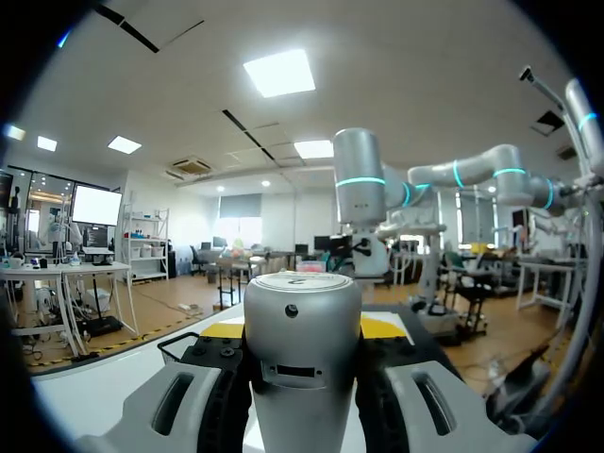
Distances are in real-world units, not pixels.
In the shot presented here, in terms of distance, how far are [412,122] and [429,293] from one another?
2.219 meters

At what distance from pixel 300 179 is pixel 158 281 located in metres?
4.165

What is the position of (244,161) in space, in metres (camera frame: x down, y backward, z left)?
(-1.454, -3.746, 1.254)

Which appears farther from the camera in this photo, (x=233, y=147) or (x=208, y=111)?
(x=233, y=147)

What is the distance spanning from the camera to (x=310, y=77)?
1.524m

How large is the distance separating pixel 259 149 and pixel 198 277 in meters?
3.624

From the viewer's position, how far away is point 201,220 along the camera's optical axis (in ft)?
18.366

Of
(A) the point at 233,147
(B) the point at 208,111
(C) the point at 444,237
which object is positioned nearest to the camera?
(B) the point at 208,111

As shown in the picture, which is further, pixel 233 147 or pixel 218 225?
pixel 218 225

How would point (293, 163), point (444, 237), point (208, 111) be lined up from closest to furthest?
point (208, 111)
point (293, 163)
point (444, 237)

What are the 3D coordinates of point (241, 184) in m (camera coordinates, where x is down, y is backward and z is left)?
(-1.267, -4.880, 1.696)

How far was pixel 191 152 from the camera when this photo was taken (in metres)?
3.013

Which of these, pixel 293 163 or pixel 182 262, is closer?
pixel 293 163

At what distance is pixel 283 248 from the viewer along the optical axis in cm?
525.5

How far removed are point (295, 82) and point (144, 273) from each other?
4.902 meters

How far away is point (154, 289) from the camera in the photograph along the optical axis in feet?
9.785

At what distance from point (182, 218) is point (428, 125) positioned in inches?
236.31

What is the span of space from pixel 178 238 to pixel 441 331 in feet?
19.530

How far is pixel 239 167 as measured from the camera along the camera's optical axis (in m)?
4.064

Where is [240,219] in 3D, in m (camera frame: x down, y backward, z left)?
(-0.396, -5.431, 1.877)

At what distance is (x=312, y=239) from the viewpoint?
5188mm

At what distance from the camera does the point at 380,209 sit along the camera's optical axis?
34.0 cm

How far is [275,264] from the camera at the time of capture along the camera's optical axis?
3848mm
